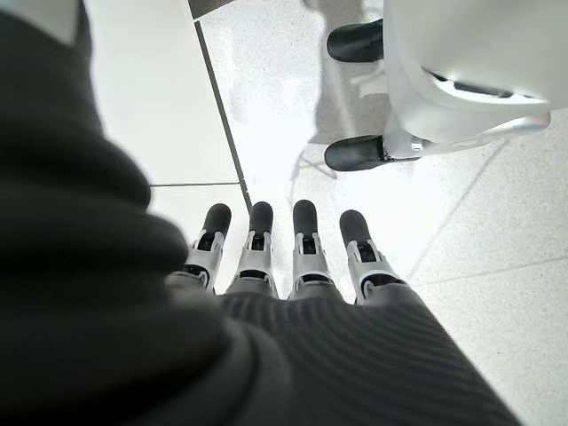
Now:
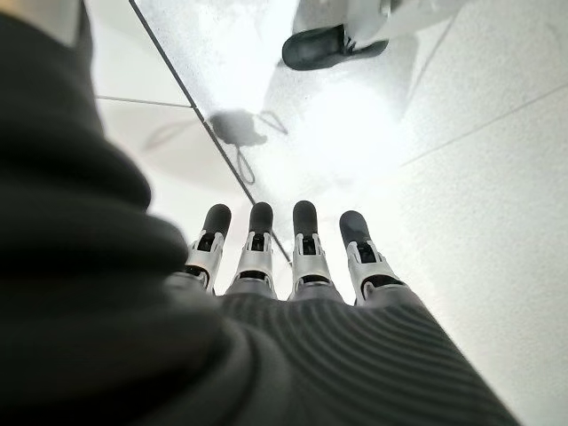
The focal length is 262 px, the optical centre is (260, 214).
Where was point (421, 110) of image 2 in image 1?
[456, 235]
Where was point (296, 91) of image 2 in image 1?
[336, 187]
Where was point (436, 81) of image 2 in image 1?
[475, 211]
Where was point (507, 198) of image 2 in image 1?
[537, 348]
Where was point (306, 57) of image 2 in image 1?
[347, 161]
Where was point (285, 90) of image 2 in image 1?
[325, 184]
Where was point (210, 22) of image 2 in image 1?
[274, 115]
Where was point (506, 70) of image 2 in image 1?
[550, 218]
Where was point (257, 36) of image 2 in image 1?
[311, 135]
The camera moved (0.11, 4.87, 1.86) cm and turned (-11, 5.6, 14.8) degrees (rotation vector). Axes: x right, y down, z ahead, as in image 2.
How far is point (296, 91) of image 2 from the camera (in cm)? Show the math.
Match in image 1: (336, 187)
Lens distortion: small
Corrected for the turn = (336, 187) rotated by (11, -5.6, -14.8) degrees = (296, 120)
Parallax in y = 120 − 91 = 29 px
Pixels from centre = 120 − 214 = -94 px
Depth = (focal length × move down − pixels from centre × move ahead) ÷ parallax = (262 × 4.87 − (-94) × 1.86) ÷ 29 = (1275.94 − (-174.84)) ÷ 29 = 1450.78 ÷ 29 = 50.0 cm
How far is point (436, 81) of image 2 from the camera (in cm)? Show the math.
Match in image 1: (475, 211)
Lens distortion: small
Corrected for the turn = (475, 211) rotated by (11, -5.6, -14.8) degrees = (429, 112)
Parallax in y = 112 − 81 = 31 px
Pixels from centre = 112 − 214 = -102 px
Depth = (focal length × move down − pixels from centre × move ahead) ÷ parallax = (262 × 4.87 − (-102) × 1.86) ÷ 31 = (1275.94 − (-189.72)) ÷ 31 = 1465.66 ÷ 31 = 47.3 cm
